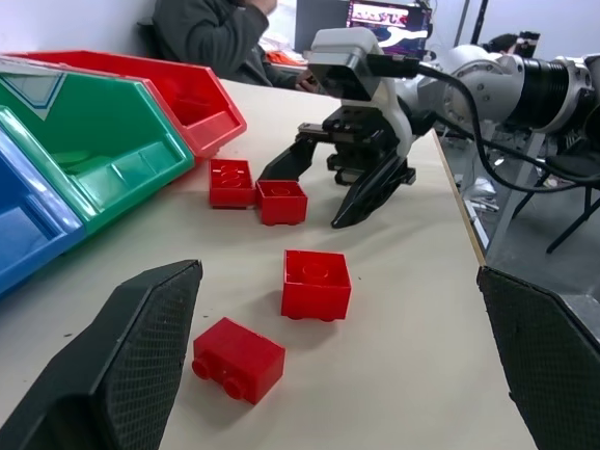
- Planning a pinch grasp: is the red block at <235, 358> narrower than the 0.04 m finger gap? True or false?
- True
- real length of the red block at <235, 358>? Roughly is fine.
- About 0.04 m
- Judging from the image, how far is the red block at <235, 358> from the green bin at <108, 177>? Roughly is fine.
- About 0.14 m
- Would you say the square block at <281, 197> or the green bin is farther from the camera?
- The square block
- How wide must the gripper open to fit around the square block at <281, 197>? Roughly is fine.
- About 0.03 m
